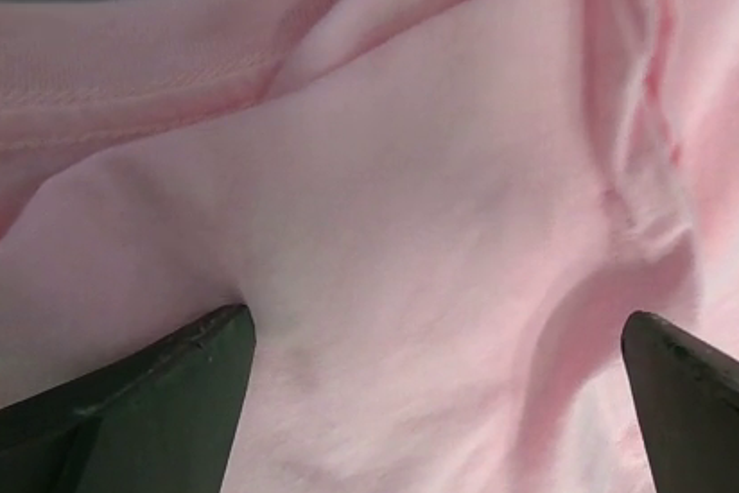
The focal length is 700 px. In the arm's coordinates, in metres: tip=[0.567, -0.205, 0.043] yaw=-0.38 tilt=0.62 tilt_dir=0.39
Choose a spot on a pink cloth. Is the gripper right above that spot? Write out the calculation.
Pink cloth: at (469, 137)
Spot straight below the gripper: (408, 291)
Offset right in the picture ≈ 0.017 m
Offset up in the picture ≈ 0.034 m
Picture right, in the arm's axes = (cos(yaw), sin(yaw)) = (cos(-0.38), sin(-0.38)) = (0.929, -0.371)
Picture up, in the arm's axes = (-sin(yaw), cos(yaw)) = (0.371, 0.929)
Move = offset right × picture right + offset up × picture up = 0.017 × (0.929, -0.371) + 0.034 × (0.371, 0.929) = (0.028, 0.025) m
Target = tip + move = (0.567, -0.205) + (0.028, 0.025) = (0.595, -0.180) m
Length of the move = √(0.028² + 0.025²) = 0.038 m
Lined up (within 0.02 m)? 0.038 ≥ 0.02, so no
